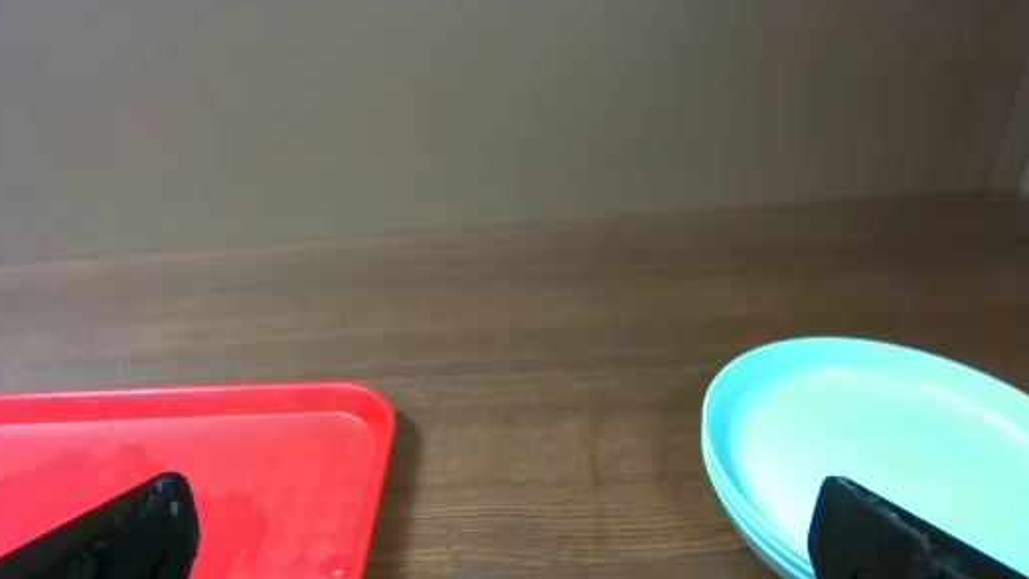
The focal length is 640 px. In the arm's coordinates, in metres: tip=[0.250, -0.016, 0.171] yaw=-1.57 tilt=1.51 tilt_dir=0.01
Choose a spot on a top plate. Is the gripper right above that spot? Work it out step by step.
Top plate: pixel (858, 410)
Spot straight below the gripper: below the picture
Offset right in the picture ≈ 0.187 m
Offset up in the picture ≈ 0.212 m
Picture right, in the arm's axes = (cos(yaw), sin(yaw)) = (cos(-1.57), sin(-1.57)) = (0.001, -1.000)
Picture up, in the arm's axes = (-sin(yaw), cos(yaw)) = (1.000, 0.001)
Move = offset right × picture right + offset up × picture up = 0.187 × (0.001, -1.000) + 0.212 × (1.000, 0.001) = (0.212, -0.187) m
Goal = tip + move = (0.250, -0.016) + (0.212, -0.187) = (0.462, -0.203) m
Length of the move = √(0.212² + (-0.187)²) = 0.283 m
Lined up (within 0.02 m)? 0.283 ≥ 0.02, so no
